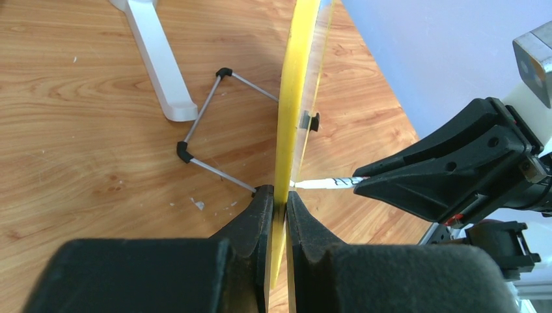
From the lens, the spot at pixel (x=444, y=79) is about 27.9 inches away.
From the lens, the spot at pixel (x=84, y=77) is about 10.8 inches away.
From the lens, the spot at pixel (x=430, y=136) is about 9.6 inches away.
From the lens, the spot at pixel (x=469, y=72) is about 26.4 inches away.
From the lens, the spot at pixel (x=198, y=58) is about 14.8 inches away.
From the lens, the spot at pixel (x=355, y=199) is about 18.1 inches away.
